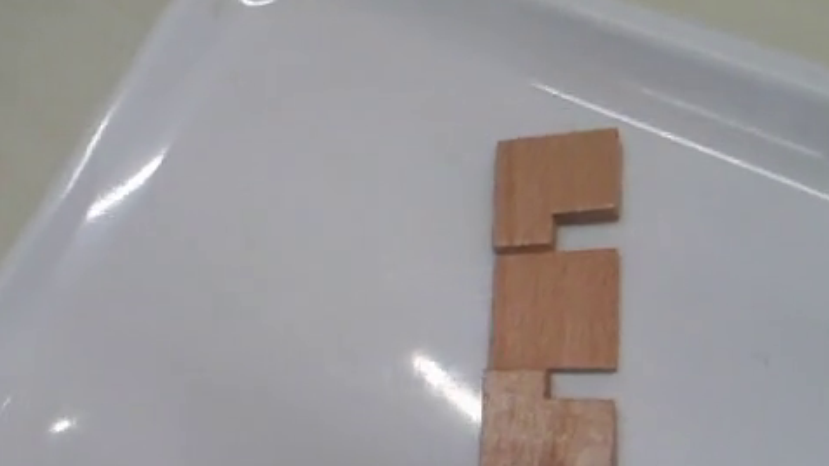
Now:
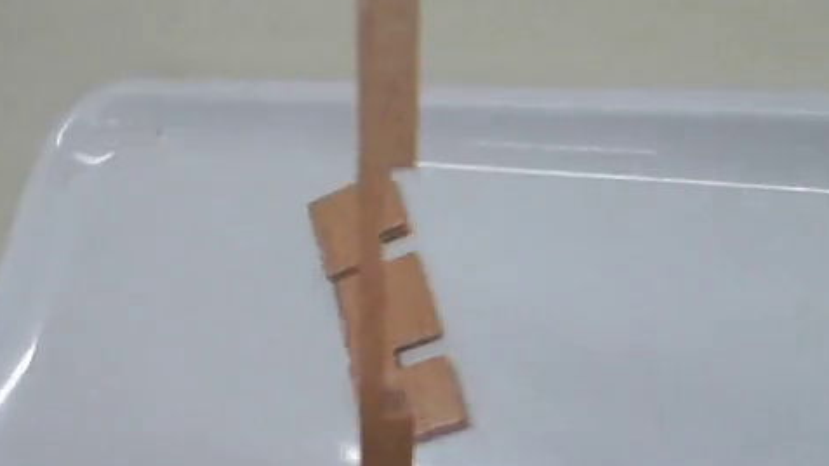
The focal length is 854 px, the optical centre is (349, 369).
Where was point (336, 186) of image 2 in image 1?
[541, 131]
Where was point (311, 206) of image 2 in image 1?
[503, 146]
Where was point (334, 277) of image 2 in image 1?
[502, 249]
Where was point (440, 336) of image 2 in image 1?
[613, 370]
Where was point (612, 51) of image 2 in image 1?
out of view
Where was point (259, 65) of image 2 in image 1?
out of view
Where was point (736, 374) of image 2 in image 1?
out of view
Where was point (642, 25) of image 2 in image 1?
out of view
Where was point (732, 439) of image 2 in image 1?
out of view
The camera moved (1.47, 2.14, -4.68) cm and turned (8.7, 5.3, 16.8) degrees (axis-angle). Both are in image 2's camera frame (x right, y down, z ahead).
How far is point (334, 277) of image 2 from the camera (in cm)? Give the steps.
Match in image 1: (502, 249)
Lens distortion: small
Corrected for the turn = (502, 249) rotated by (-8.7, -5.3, -16.8) degrees = (400, 352)
Parallax in y = 352 - 277 = 75 px
Pixels from centre = 352 - 369 = -17 px
Depth = (focal length × move down - pixels from centre × move ahead) / parallax = (854 × 2.14 - (-17) × (-4.68)) / 75 = (1827.56 - 79.56) / 75 = 1748 / 75 = 23.3 cm
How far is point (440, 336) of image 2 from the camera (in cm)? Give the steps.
Match in image 1: (613, 370)
Lens distortion: small
Corrected for the turn = (613, 370) rotated by (-8.7, -5.3, -16.8) degrees = (539, 433)
Parallax in x = 539 - 440 = 99 px
Pixels from centre = 539 - 349 = 190 px
Depth = (focal length × move right - pixels from centre × move ahead) / parallax = (854 × 1.47 - 190 × (-4.68)) / 99 = (1255.38 - (-889.2)) / 99 = 2144.58 / 99 = 21.7 cm
